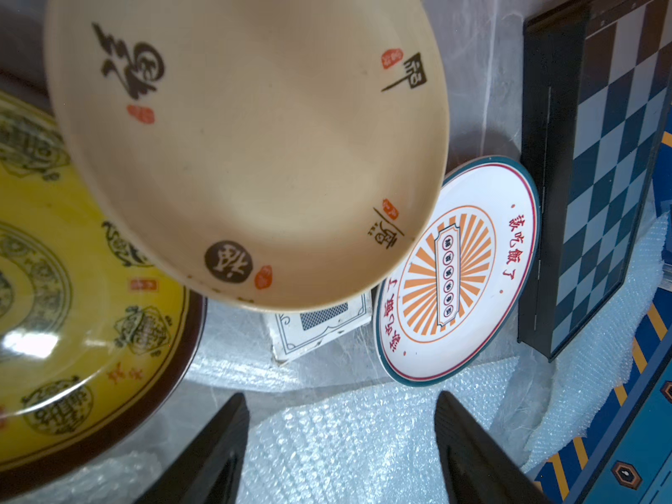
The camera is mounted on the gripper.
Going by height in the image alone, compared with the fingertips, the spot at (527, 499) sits lower.
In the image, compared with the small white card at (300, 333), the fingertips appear lower.
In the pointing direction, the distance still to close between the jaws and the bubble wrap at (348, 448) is 81 mm.
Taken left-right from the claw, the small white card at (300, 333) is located 23 mm to the left.
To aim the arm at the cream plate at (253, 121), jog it 39 mm to the left and 79 mm up.
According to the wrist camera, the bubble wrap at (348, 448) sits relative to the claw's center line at 166 mm down.
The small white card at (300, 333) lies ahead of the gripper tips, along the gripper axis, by 54 mm.
